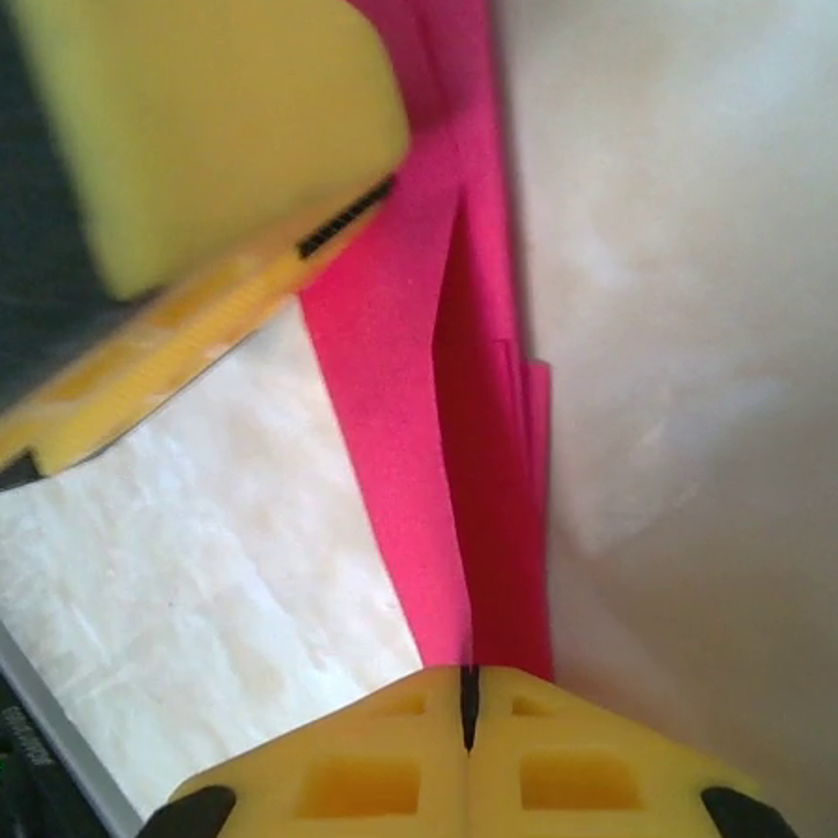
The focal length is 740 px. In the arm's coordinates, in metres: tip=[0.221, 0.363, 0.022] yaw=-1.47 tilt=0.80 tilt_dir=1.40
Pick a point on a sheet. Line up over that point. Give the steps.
Sheet: at (433, 346)
Going straight down, the gripper lands at: (522, 675)
Error right in the image ≈ -0.016 m
Error up in the image ≈ 0.044 m
Image right, in the arm's axes = (cos(yaw), sin(yaw)) = (cos(-1.47), sin(-1.47)) = (0.101, -0.995)
Image up, in the arm's axes = (-sin(yaw), cos(yaw)) = (0.995, 0.101)
Move = error right × image right + error up × image up = -0.016 × (0.101, -0.995) + 0.044 × (0.995, 0.101) = (0.042, 0.020) m
Target = tip + move = (0.221, 0.363) + (0.042, 0.020) = (0.263, 0.383) m
Distance to move = √(0.042² + 0.020²) = 0.047 m
Lined up already (within 0.02 m)? 0.047 ≥ 0.02, so no
